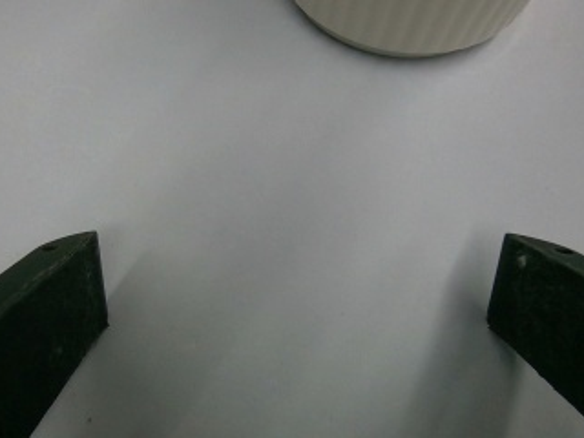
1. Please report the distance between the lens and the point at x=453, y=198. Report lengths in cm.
11.1 cm
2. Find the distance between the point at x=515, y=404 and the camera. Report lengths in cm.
9.2 cm
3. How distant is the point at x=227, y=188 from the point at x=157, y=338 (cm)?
4.2 cm
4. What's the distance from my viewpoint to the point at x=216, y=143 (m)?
0.112 m
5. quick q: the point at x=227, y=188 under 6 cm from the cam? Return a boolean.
false
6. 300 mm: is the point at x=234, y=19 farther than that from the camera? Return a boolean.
false
